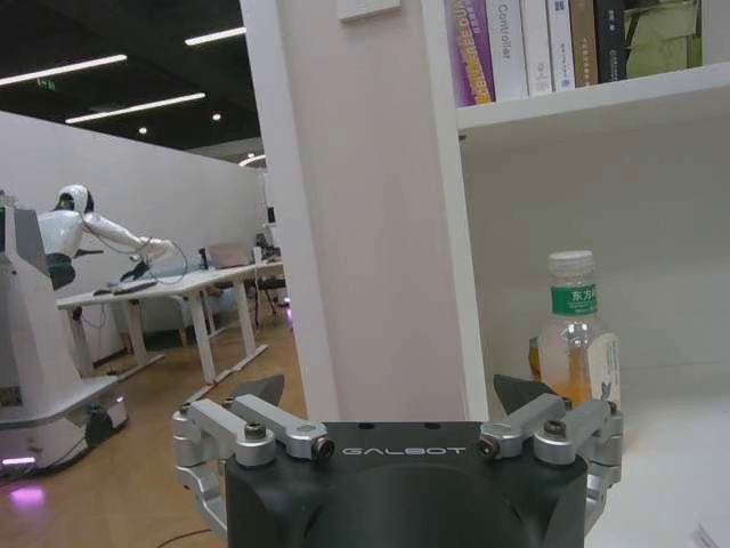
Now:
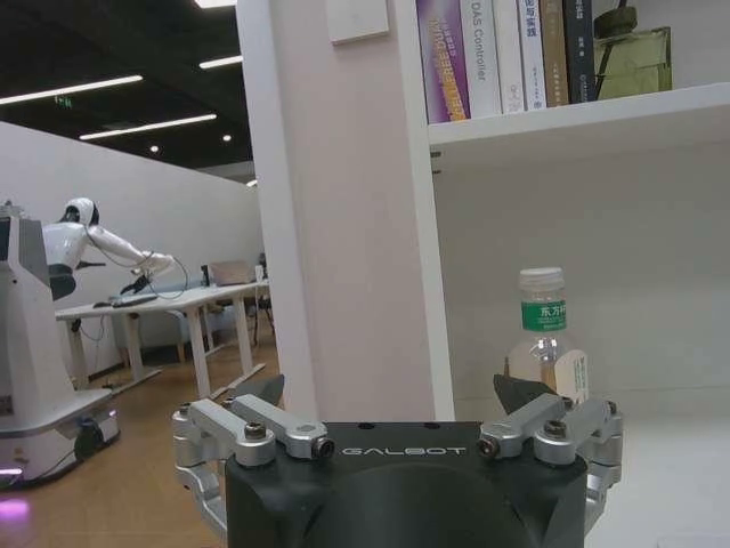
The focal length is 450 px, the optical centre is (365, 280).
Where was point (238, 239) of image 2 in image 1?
[234, 220]
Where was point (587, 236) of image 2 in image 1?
[607, 215]
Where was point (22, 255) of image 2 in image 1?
[19, 245]
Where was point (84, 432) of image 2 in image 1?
[94, 419]
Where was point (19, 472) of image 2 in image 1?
[33, 460]
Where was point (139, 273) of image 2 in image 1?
[138, 259]
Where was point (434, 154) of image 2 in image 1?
[460, 138]
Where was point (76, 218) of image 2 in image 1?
[71, 206]
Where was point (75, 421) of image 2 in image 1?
[84, 409]
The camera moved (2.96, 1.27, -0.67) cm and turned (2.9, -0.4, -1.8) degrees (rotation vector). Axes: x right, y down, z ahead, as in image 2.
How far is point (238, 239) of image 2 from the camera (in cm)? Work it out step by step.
Same point in image 1: (234, 220)
Lens distortion: small
Corrected for the turn = (234, 220) rotated by (-2.9, 0.4, 1.8) degrees = (240, 239)
Parallax in x = 240 - 238 = 2 px, too small to triangulate
Depth ≈ 644.4 cm
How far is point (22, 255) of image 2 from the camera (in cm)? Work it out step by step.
Same point in image 1: (19, 245)
Lens distortion: small
Corrected for the turn = (19, 245) rotated by (-2.9, 0.4, 1.8) degrees = (26, 257)
Parallax in x = 26 - 22 = 4 px, too small to triangulate
Depth ≈ 213.6 cm
